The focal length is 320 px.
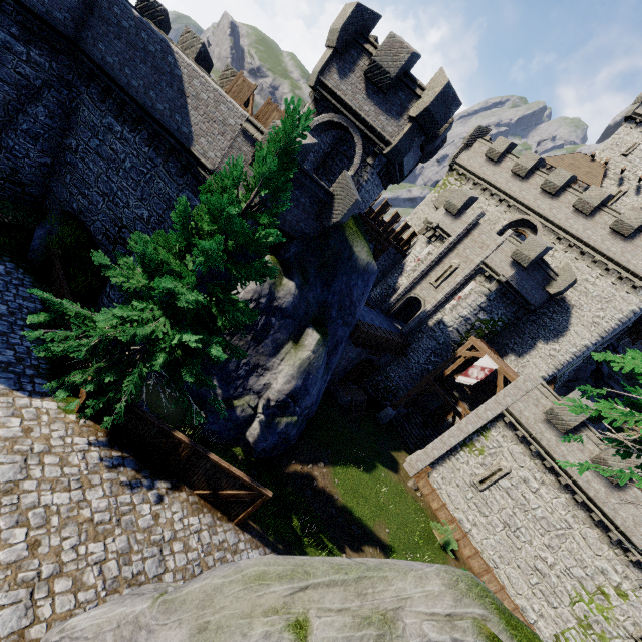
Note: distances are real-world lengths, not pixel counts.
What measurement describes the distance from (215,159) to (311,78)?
7027 mm

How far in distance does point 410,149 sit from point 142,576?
18.3 m

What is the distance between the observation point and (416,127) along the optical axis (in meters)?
14.7

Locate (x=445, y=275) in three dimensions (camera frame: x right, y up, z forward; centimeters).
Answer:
(1021, 373, 2625)

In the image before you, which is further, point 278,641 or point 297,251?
point 297,251

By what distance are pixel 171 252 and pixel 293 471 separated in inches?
467

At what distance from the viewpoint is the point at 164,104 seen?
13.2 metres

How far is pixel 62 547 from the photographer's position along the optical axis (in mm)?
6816

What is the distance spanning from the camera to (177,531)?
9062 mm

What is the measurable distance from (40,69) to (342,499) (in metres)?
24.6

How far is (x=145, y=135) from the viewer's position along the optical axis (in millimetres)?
14273

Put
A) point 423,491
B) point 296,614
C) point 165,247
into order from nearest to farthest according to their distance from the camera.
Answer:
point 296,614, point 165,247, point 423,491

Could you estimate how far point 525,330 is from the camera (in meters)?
25.9

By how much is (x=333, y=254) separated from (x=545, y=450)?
16.8 metres

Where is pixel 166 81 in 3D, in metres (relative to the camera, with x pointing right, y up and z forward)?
(-6.28, 9.70, 13.02)

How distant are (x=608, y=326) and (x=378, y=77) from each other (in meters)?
23.0

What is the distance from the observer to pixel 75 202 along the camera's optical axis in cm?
1600

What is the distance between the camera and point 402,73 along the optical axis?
14445 millimetres

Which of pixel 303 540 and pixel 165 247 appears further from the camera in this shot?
pixel 303 540

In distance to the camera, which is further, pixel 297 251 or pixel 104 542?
pixel 297 251

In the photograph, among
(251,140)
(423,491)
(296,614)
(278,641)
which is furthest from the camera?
(423,491)

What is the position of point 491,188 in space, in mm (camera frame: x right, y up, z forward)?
(15419, 12053, 29109)

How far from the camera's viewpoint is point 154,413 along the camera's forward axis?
13102mm
